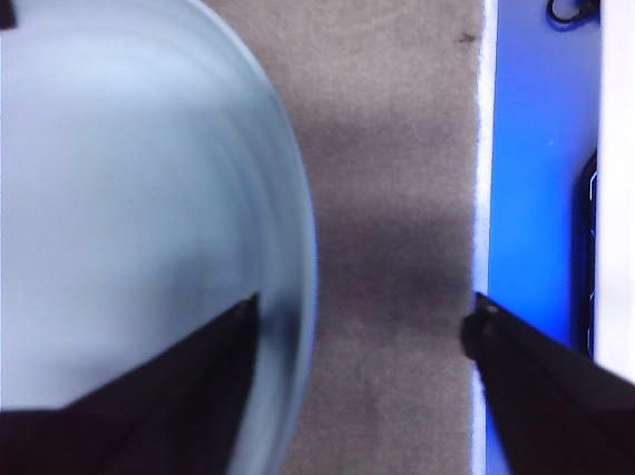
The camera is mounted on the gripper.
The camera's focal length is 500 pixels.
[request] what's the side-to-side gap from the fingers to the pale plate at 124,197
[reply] For the pale plate at 124,197: 7.7 centimetres left.
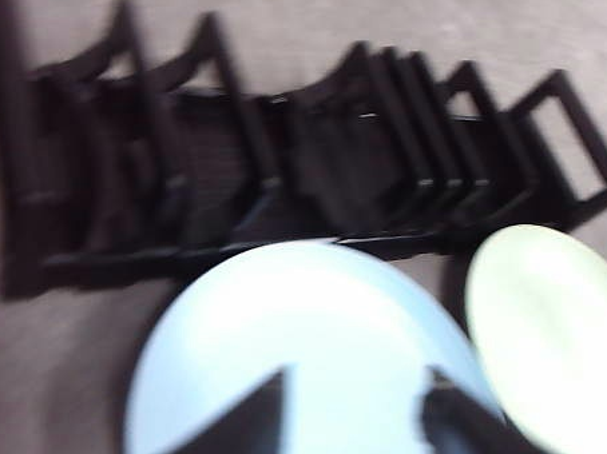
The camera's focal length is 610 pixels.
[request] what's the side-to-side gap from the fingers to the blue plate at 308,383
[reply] For the blue plate at 308,383: 2.6 centimetres left.
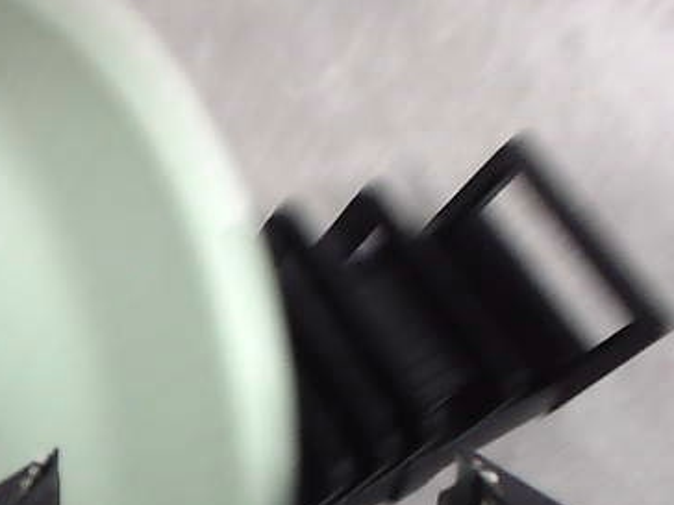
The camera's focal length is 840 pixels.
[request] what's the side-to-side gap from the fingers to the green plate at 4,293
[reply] For the green plate at 4,293: 6.4 centimetres left.
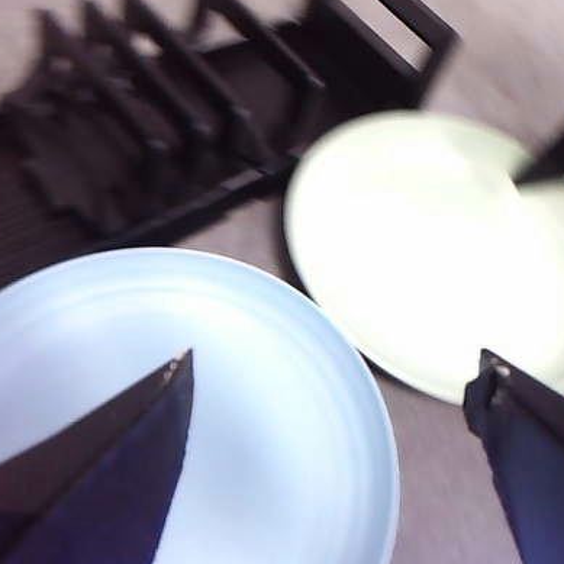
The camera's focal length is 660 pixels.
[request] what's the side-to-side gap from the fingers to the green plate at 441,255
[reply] For the green plate at 441,255: 6.4 centimetres right.
